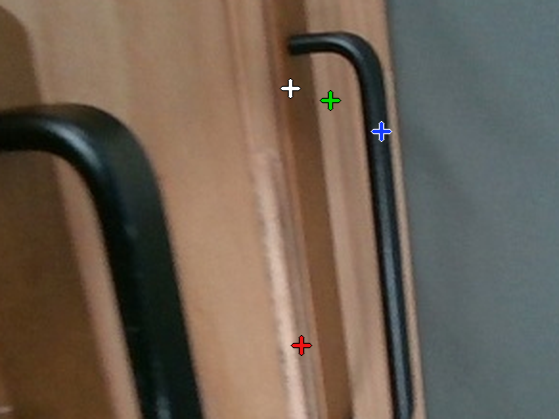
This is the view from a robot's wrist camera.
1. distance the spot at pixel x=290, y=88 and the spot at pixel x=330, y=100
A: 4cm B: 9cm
A
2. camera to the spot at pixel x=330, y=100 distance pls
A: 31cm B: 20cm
A
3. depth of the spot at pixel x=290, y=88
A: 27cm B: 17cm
A
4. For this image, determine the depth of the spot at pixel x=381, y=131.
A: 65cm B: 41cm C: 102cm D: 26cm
D
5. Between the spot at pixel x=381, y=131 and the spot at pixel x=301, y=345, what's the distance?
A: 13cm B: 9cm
B
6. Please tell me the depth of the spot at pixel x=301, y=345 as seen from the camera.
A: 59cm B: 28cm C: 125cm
B
